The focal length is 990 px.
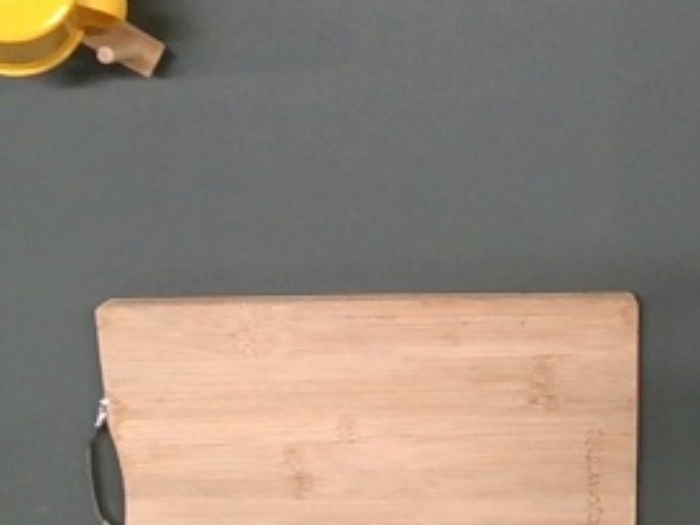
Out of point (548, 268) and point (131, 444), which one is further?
point (131, 444)

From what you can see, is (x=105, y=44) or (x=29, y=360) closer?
(x=105, y=44)

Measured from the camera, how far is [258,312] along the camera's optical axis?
619mm

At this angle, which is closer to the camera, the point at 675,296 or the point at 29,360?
the point at 675,296

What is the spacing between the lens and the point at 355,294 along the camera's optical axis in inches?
24.32

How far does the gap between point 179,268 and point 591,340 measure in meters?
0.257

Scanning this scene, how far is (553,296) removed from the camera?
587mm

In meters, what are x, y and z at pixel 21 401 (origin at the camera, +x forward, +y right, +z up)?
(0.673, -0.206, -0.088)

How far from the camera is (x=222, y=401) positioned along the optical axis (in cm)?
63.7

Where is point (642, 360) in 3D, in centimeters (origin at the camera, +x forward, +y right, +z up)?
(59.8, 18.2, -6.2)

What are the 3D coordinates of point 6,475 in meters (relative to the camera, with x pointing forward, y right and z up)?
(0.687, -0.220, -0.138)

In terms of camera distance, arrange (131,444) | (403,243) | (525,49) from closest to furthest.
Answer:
(525,49) < (403,243) < (131,444)

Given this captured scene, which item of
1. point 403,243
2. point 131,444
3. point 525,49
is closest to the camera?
point 525,49

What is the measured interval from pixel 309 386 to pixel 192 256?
10.7 centimetres

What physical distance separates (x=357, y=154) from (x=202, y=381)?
0.172 m

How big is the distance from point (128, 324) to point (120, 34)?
17.6 centimetres

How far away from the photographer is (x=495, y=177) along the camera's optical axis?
1.925 ft

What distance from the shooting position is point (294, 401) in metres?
0.629

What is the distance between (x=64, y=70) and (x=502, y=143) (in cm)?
26.3

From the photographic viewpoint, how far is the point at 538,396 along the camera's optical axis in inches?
23.62

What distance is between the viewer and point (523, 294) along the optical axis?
59.9 cm

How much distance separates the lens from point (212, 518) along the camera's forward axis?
0.659 meters

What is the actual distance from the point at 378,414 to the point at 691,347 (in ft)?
0.654
